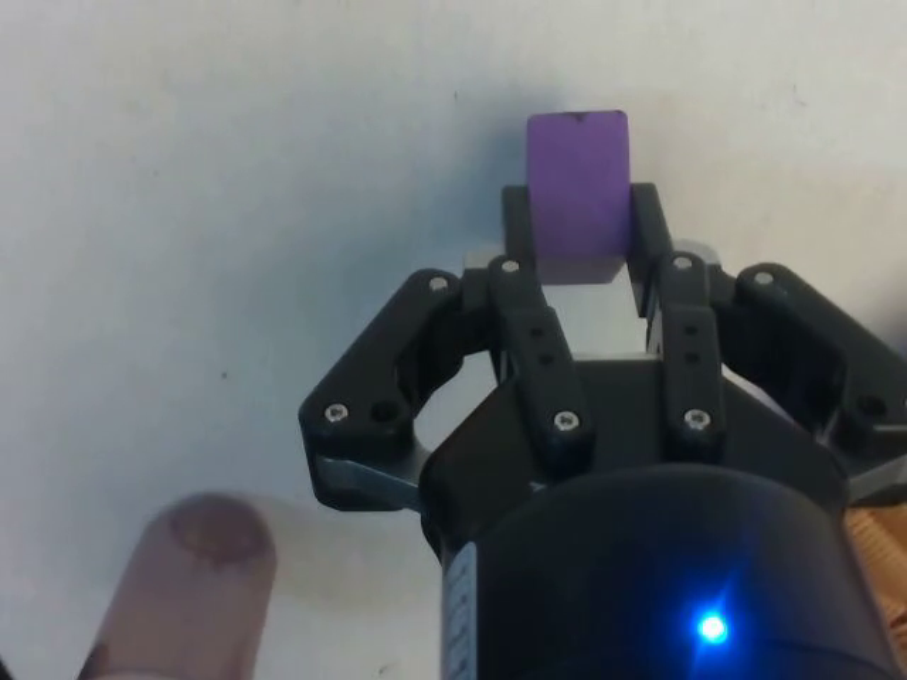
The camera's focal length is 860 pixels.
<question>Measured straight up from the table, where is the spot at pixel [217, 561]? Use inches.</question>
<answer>1.4 in</answer>
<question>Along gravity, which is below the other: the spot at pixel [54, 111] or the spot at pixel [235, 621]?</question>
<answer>the spot at pixel [54, 111]</answer>
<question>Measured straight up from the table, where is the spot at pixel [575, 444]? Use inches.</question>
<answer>7.0 in</answer>
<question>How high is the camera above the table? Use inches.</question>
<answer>10.8 in</answer>
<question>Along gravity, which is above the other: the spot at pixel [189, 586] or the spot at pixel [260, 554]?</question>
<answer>the spot at pixel [189, 586]</answer>
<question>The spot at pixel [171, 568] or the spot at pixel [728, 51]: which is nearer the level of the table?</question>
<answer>the spot at pixel [728, 51]</answer>
